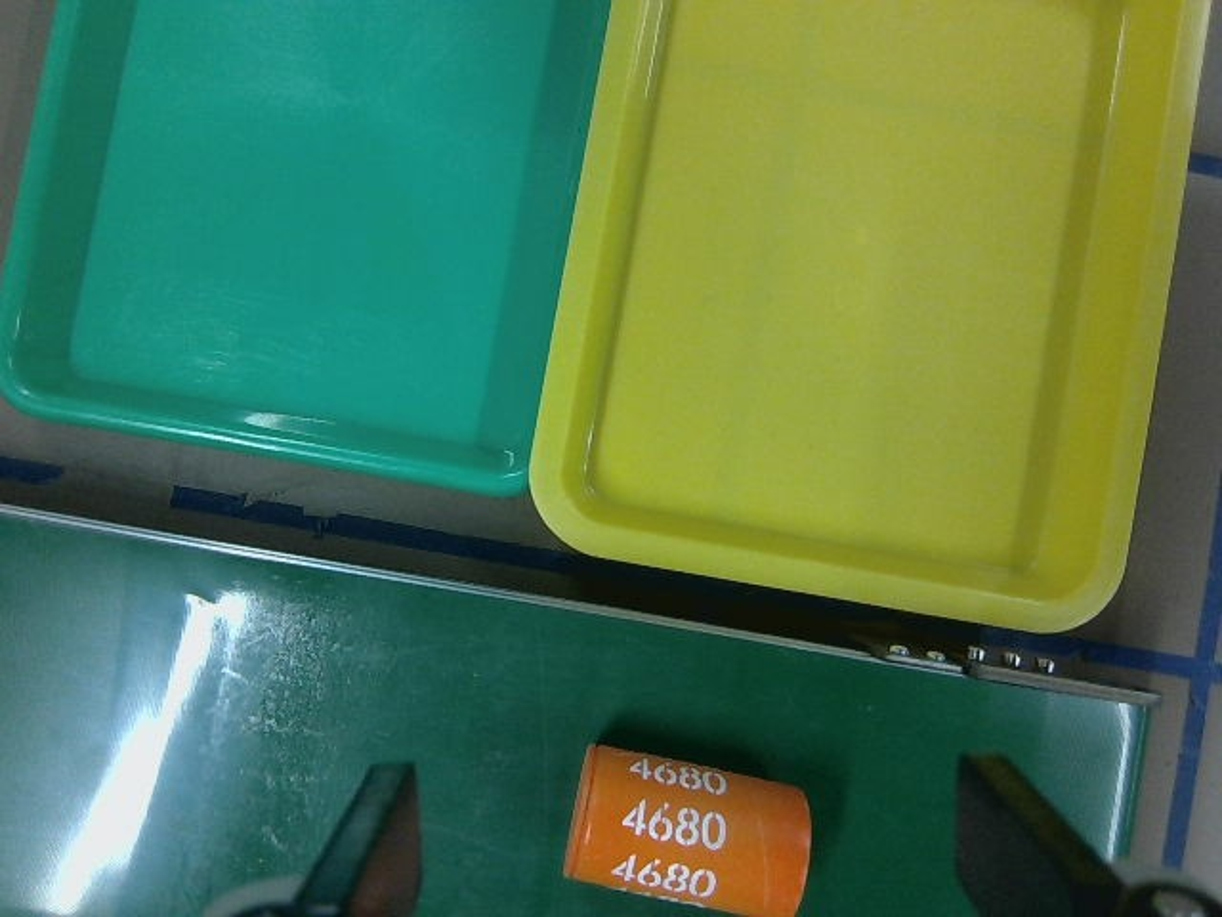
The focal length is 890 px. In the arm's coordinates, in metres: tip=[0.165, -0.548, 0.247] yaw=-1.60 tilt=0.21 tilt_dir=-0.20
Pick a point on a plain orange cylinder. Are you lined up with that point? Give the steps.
Plain orange cylinder: at (669, 830)
Going straight down, the gripper lands at: (633, 653)
Offset right in the image ≈ 0.011 m
Offset up in the image ≈ -0.059 m
Image right, in the arm's axes = (cos(yaw), sin(yaw)) = (cos(-1.60), sin(-1.60)) = (-0.029, -1.000)
Image up, in the arm's axes = (-sin(yaw), cos(yaw)) = (1.000, -0.029)
Move = offset right × image right + offset up × image up = 0.011 × (-0.029, -1.000) + (-0.059) × (1.000, -0.029) = (-0.059, -0.009) m
New position = tip + move = (0.165, -0.548) + (-0.059, -0.009) = (0.106, -0.557) m
Length of the move = √((-0.059)² + (-0.009)²) = 0.060 m
Lined up (within 0.02 m)? 0.060 ≥ 0.02, so no
